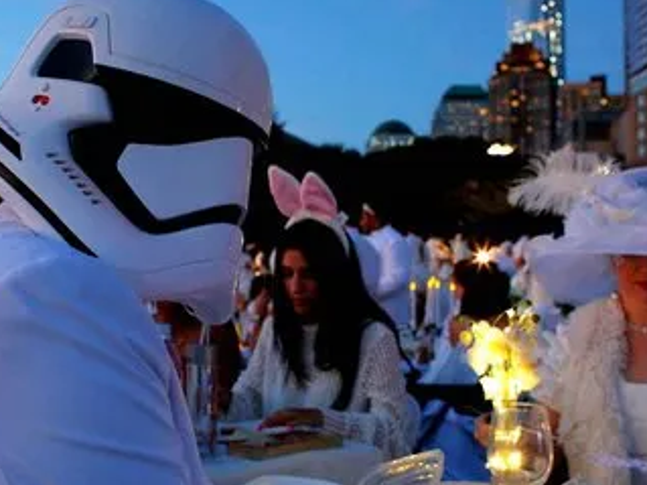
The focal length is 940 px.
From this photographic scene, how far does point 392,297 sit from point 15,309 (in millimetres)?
8797

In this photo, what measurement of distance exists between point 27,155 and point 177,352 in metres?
2.68

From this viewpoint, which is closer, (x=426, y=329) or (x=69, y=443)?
(x=69, y=443)

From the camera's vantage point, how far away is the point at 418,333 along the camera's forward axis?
1029cm

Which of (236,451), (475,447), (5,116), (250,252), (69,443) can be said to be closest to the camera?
(69,443)

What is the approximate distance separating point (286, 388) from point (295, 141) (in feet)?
102

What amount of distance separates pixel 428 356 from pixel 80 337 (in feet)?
26.4

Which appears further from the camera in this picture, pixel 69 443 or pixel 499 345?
pixel 499 345

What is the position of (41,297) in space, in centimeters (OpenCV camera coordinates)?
(-28, 5, 93)

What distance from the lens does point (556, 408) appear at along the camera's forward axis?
11.7 feet

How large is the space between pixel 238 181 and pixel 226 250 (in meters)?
0.09

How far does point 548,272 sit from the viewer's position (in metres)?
4.15

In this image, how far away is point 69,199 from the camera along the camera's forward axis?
1097 millimetres

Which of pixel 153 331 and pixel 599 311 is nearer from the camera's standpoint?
pixel 153 331

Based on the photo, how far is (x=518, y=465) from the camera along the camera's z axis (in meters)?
2.32

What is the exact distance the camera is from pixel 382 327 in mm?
4363

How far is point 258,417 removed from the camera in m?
4.60

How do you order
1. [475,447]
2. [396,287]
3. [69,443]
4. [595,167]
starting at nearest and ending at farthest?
[69,443] < [595,167] < [475,447] < [396,287]

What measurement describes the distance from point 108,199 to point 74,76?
0.16 metres

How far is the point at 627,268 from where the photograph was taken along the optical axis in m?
3.59

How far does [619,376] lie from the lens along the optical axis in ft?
11.4

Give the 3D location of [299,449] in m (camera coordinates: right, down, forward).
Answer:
(-0.09, 0.79, 3.59)

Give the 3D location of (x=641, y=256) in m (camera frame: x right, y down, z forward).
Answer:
(1.17, 0.05, 3.55)
